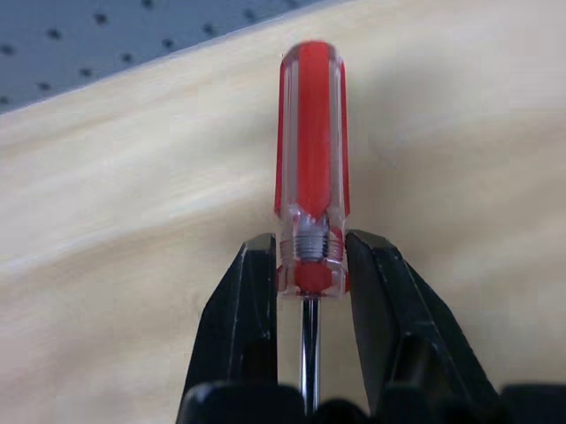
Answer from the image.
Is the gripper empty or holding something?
Holding something
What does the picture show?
A screwdriver with a red and clear handle is between two black gripper fingers above a light wooden surface, with a grey perforated panel behind.
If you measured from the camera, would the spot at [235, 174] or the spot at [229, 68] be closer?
the spot at [235, 174]
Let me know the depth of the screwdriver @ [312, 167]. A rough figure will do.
approximately 10 cm
